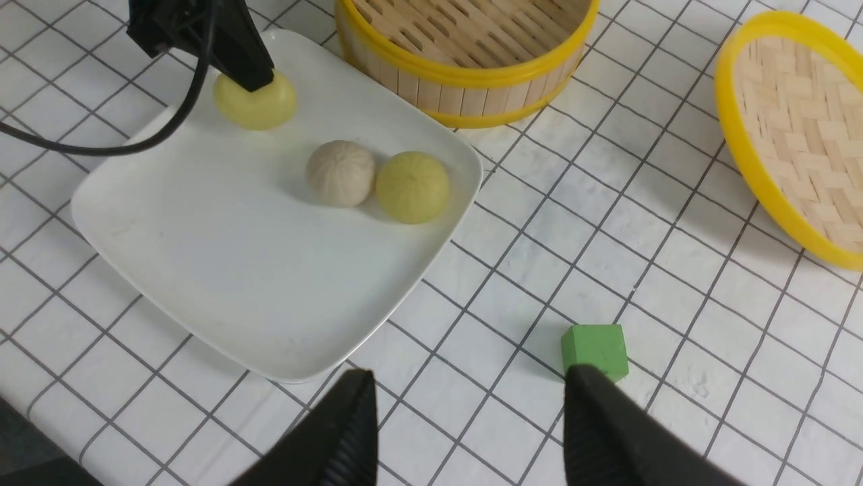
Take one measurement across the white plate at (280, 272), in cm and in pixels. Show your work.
Actual size ≈ 24.2 cm
Edges: (178, 321), (372, 81)
Size in the image = √((372 − 178)² + (321 − 81)²) = 309 px
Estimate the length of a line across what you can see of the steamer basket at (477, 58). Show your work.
Actual size ≈ 18.8 cm
Edges: (352, 63), (577, 63)
Size in the image = 577 − 352 = 225 px
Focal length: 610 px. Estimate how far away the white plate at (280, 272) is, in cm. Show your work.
Distance = focal length × actual size / size in the image = 610 × 24.2 / 309 = 47.8 cm
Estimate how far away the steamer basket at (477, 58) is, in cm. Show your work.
Distance = focal length × actual size / size in the image = 610 × 18.8 / 225 = 51.0 cm
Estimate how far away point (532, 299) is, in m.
0.459
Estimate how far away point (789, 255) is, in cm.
49.1
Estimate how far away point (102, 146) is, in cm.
48.9
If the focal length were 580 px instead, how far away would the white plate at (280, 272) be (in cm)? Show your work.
Distance = focal length × actual size / size in the image = 580 × 24.2 / 309 = 45.4 cm
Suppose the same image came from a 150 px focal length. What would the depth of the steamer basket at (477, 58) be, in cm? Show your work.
Distance = focal length × actual size / size in the image = 150 × 18.8 / 225 = 12.5 cm
